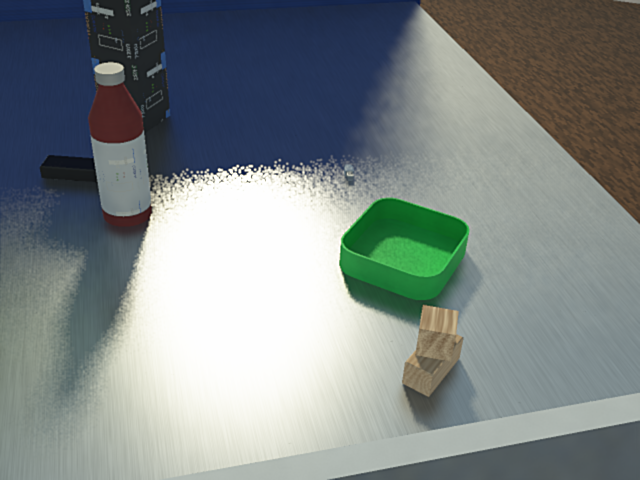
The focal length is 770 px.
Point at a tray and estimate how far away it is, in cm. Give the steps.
Pixel: (404, 248)
Opposite edges: (348, 229), (457, 265)
Size in pixels = sqrt((457 - 348)**2 + (265 - 229)**2) = 115 px
True size ~ 12.9 cm
Depth = focal length * true size / size in pixels = 770 * 12.9 / 115 = 86.4 cm
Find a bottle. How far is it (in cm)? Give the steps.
Pixel: (119, 150)
Opposite edges: (107, 63), (130, 225)
Size in pixels = sqrt((130 - 107)**2 + (225 - 63)**2) = 164 px
True size ~ 19.0 cm
Depth = focal length * true size / size in pixels = 770 * 19.0 / 164 = 89.2 cm
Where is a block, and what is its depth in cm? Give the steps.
Pixel: (437, 333)
Opposite edges: (433, 357), (441, 308)
Size in pixels = sqrt((441 - 433)**2 + (357 - 308)**2) = 50 px
True size ~ 4.6 cm
Depth = focal length * true size / size in pixels = 770 * 4.6 / 50 = 70.8 cm
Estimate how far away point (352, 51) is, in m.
1.363
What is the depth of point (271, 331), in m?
0.774
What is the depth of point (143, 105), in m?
1.070
